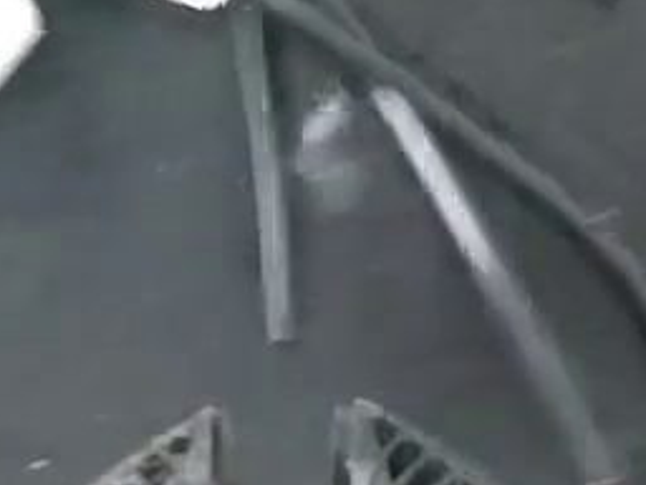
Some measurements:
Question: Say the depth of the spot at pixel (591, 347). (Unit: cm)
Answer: approximately 17.0 cm

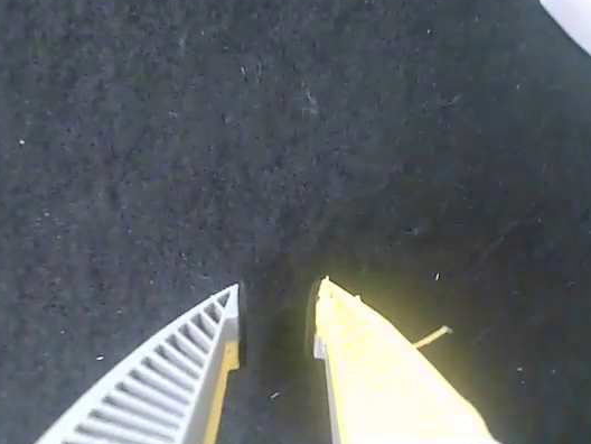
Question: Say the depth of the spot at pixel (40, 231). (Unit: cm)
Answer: approximately 13.6 cm

